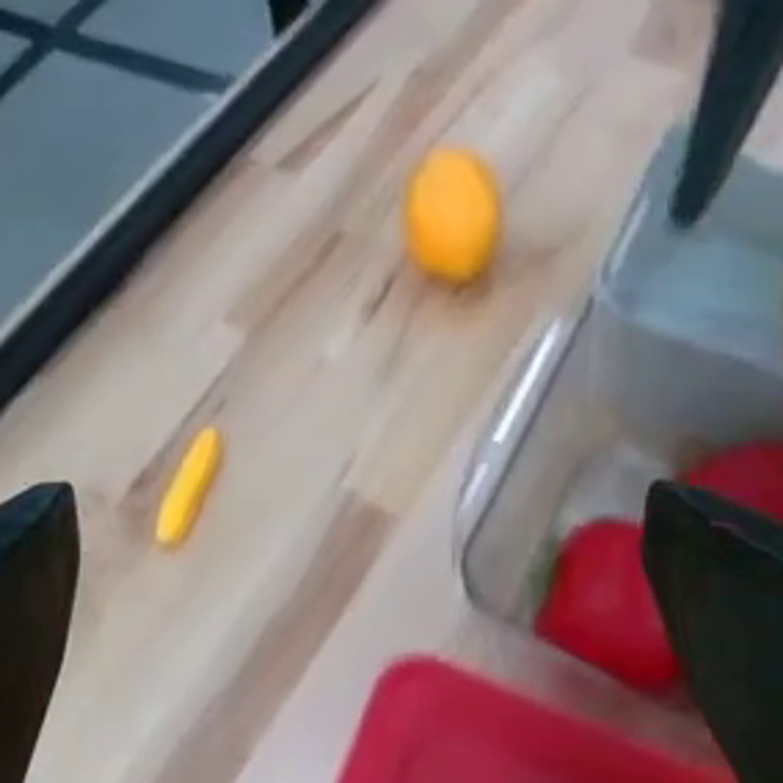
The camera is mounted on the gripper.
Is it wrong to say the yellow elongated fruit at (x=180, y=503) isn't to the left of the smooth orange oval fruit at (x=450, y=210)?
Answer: yes
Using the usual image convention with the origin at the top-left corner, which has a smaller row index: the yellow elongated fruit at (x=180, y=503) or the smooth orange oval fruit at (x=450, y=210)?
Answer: the smooth orange oval fruit
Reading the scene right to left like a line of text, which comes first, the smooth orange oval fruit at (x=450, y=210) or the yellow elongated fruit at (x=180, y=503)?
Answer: the smooth orange oval fruit
